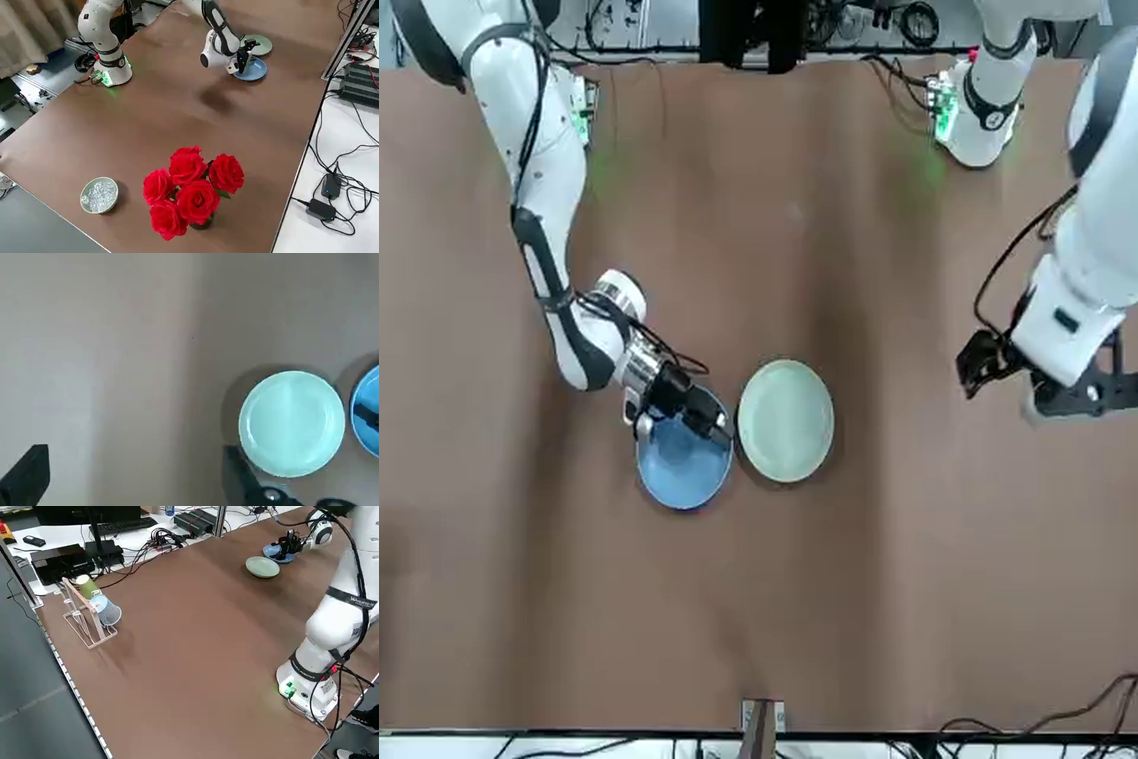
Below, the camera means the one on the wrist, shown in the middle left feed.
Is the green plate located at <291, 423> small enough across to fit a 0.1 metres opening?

No.

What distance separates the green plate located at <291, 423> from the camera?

554 millimetres.

